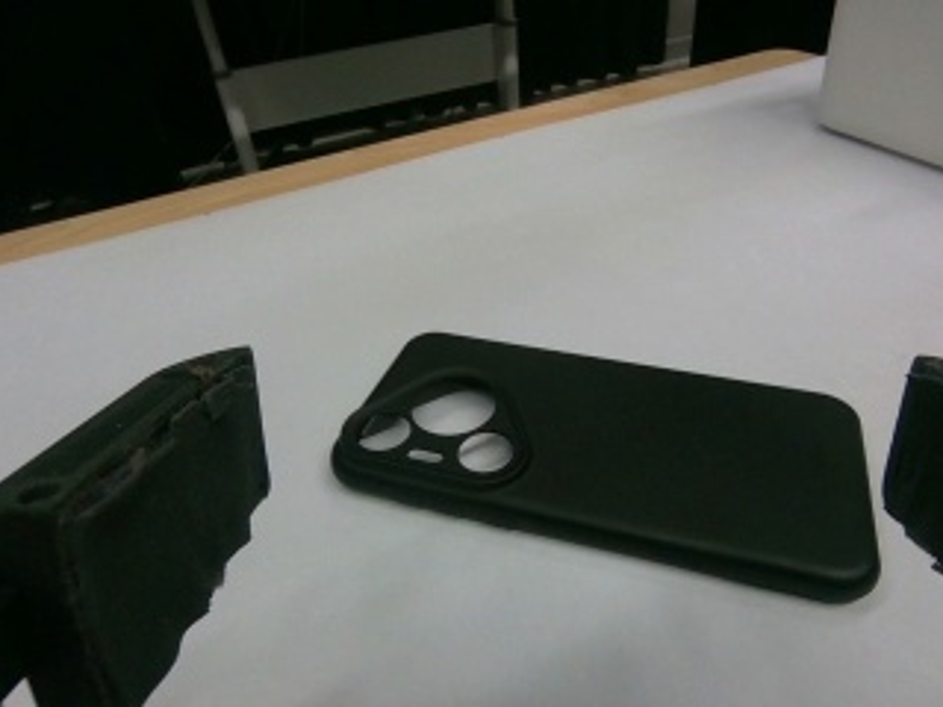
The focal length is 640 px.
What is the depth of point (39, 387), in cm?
25.4
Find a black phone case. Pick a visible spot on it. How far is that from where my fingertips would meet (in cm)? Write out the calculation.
Where the fingertips would meet: pixel (570, 397), depth ≈ 11.4 cm
Black phone case: pixel (688, 469), depth ≈ 19.6 cm
Forward = object depth − fingertip depth = 19.6 − 11.4 = 8.2 cm
Right of the fingertips ≈ 4.3 cm
Down from the fingertips ≈ 2.8 cm
Total distance = √(forward² + right² + down²) = √(8.2² + 4.3² + 2.8²) = 9.7 cm
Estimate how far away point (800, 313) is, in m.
0.27
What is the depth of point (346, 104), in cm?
167.2
